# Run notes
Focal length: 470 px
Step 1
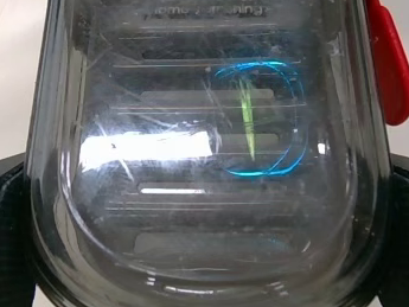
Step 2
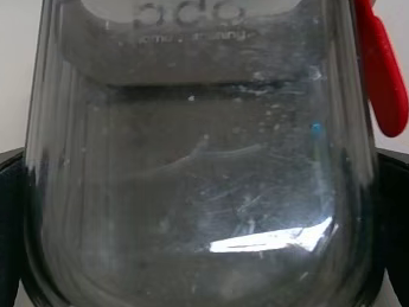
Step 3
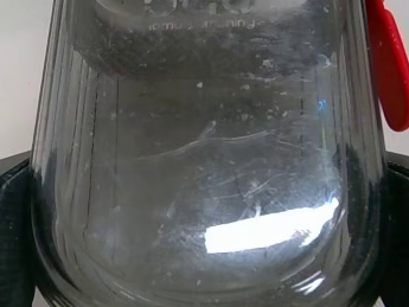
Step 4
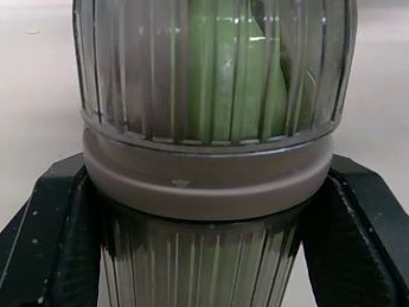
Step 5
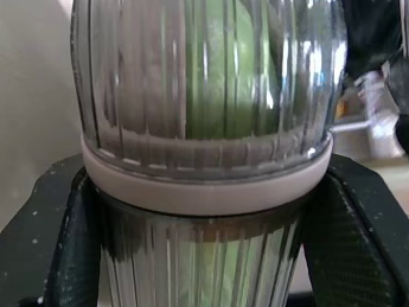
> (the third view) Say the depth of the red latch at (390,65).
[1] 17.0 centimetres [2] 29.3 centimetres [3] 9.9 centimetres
[3] 9.9 centimetres
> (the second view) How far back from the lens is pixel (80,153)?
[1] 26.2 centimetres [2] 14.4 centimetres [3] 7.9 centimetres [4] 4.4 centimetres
[3] 7.9 centimetres
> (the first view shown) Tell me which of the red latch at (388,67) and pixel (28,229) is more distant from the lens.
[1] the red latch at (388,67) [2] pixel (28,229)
[1] the red latch at (388,67)
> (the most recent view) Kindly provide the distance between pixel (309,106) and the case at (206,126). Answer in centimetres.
1.6 centimetres
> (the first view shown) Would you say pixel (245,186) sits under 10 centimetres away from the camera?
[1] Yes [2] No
[1] Yes
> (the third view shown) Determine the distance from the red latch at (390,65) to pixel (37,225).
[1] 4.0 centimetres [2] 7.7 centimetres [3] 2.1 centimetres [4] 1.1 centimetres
[2] 7.7 centimetres
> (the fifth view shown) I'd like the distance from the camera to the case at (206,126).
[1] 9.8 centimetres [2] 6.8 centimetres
[2] 6.8 centimetres
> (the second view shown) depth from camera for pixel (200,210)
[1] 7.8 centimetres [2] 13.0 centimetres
[1] 7.8 centimetres
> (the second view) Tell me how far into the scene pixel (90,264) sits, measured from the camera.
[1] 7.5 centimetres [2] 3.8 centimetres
[1] 7.5 centimetres
